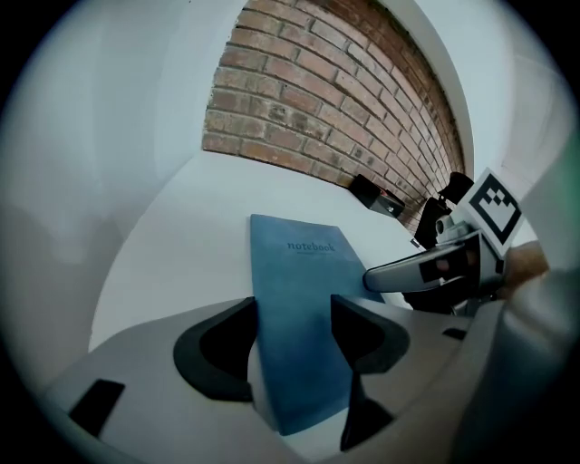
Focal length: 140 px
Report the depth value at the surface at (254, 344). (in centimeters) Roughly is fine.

around 8 centimeters

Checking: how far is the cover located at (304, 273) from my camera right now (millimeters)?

around 120 millimeters

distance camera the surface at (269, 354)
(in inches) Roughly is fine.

around 3 inches

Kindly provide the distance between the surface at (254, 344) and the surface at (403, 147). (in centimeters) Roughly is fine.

around 80 centimeters

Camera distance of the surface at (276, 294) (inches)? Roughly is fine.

around 4 inches

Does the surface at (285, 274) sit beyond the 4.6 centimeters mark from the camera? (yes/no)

yes

